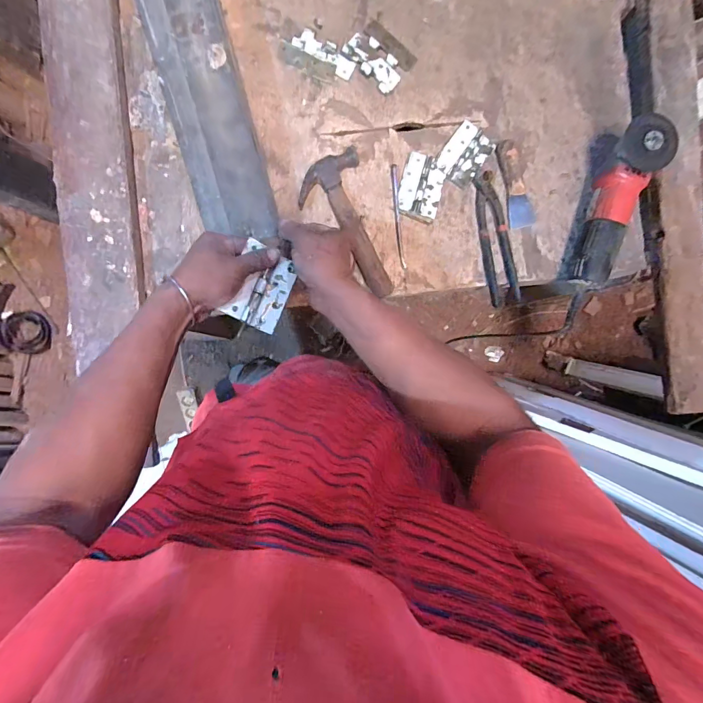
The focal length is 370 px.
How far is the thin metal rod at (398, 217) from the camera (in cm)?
61.7
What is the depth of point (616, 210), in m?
0.56
